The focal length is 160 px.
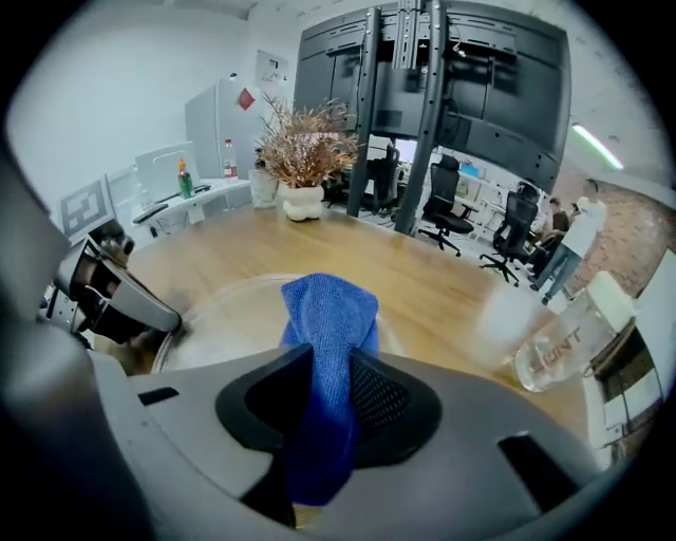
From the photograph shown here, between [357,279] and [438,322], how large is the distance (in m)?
0.13

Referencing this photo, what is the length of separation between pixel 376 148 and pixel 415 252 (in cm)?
151.0

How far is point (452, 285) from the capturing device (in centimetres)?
23.9

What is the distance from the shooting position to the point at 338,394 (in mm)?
94

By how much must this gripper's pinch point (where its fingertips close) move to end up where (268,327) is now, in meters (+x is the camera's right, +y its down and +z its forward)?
(-0.065, 0.010, 0.055)

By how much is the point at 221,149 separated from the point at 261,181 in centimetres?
103.5

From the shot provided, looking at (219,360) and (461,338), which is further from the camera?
(461,338)

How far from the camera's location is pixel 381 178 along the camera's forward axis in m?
1.53

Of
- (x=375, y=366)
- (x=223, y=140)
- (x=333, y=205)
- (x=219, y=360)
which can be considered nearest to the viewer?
(x=375, y=366)

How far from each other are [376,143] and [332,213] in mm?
1373

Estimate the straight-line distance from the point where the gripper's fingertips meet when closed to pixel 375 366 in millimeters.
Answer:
41

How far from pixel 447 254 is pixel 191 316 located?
18.61 inches

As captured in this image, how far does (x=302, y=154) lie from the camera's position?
28.1cm

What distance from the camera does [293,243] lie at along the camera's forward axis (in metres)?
0.30

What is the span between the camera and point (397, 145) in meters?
1.33

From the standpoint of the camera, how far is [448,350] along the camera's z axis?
15.1cm

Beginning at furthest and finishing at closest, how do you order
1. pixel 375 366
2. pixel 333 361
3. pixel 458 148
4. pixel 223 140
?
pixel 223 140, pixel 458 148, pixel 333 361, pixel 375 366

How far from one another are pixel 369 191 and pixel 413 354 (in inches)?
72.69

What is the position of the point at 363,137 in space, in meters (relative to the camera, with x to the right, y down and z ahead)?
(0.095, -0.432, 0.432)

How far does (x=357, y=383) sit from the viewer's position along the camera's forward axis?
0.09 meters

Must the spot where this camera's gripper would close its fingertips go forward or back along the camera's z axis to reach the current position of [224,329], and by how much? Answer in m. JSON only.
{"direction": "forward", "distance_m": 0.045}

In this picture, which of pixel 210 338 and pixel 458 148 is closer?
pixel 210 338

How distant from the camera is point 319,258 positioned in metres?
0.27

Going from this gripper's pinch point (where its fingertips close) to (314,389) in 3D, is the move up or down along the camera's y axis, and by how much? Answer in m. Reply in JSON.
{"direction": "down", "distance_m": 0.031}

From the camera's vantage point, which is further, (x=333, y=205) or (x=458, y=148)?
(x=333, y=205)

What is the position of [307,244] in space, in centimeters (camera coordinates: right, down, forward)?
(-5.2, -4.8, 30.3)

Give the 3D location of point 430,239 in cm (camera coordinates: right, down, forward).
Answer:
(124.7, -39.4, 188.3)
